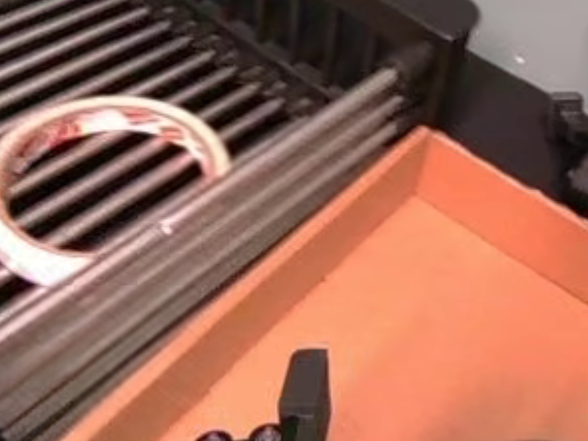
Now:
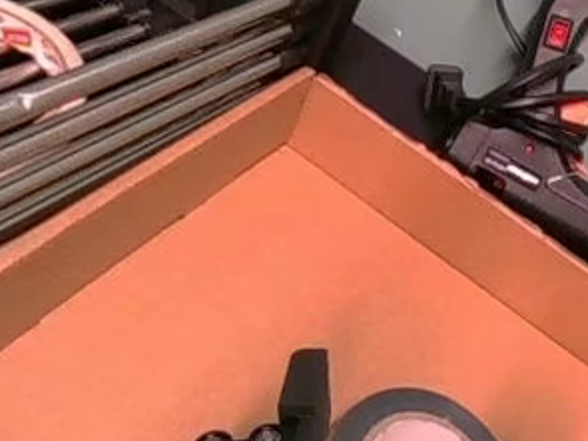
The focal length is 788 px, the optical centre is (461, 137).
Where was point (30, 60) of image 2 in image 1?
[185, 151]
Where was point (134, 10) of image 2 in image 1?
[270, 85]
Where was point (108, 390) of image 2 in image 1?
out of view
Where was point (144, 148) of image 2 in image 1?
[280, 231]
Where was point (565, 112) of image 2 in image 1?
out of view
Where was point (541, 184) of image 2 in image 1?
out of view
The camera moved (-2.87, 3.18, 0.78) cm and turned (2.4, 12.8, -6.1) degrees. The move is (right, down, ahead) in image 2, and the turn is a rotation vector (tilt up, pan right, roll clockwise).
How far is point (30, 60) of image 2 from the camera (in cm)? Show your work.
In image 1: (185, 151)
Lens distortion: small
With the camera's turn undone = (185, 151) rotated by (-2.4, -12.8, 6.1) degrees = (-35, 145)
Shift in y = 145 − 60 = 85 px
Pixels from centre = 145 − 137 = 8 px
Depth = (focal length × move down − pixels from centre × move ahead) ÷ shift = (788 × 3.18 − 8 × 0.78) ÷ 85 = (2505.84 − 6.24) ÷ 85 = 2499.6 ÷ 85 = 29.4 cm
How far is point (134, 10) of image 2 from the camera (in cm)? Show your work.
In image 1: (270, 85)
Lens distortion: small
With the camera's turn undone = (270, 85) rotated by (-2.4, -12.8, 6.1) degrees = (76, 84)
Shift in y = 84 − 10 = 74 px
Pixels from centre = 84 − 137 = -53 px
Depth = (focal length × move down − pixels from centre × move ahead) ÷ shift = (788 × 3.18 − (-53) × 0.78) ÷ 74 = (2505.84 − (-41.34)) ÷ 74 = 2547.18 ÷ 74 = 34.4 cm
